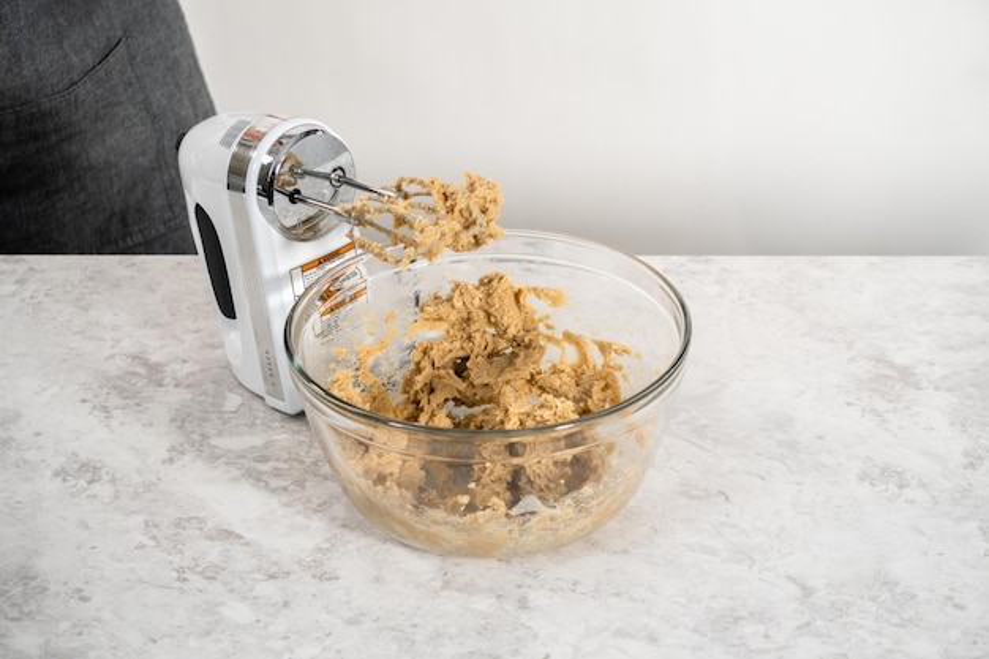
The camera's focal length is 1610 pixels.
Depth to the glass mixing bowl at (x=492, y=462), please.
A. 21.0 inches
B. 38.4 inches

B

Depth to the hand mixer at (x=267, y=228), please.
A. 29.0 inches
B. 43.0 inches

B

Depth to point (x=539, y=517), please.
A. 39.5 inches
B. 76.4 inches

A

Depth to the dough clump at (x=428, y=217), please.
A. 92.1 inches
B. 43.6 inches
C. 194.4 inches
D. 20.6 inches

B

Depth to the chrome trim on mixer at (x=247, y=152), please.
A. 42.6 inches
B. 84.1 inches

A

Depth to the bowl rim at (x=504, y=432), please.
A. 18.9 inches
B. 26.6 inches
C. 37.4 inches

C

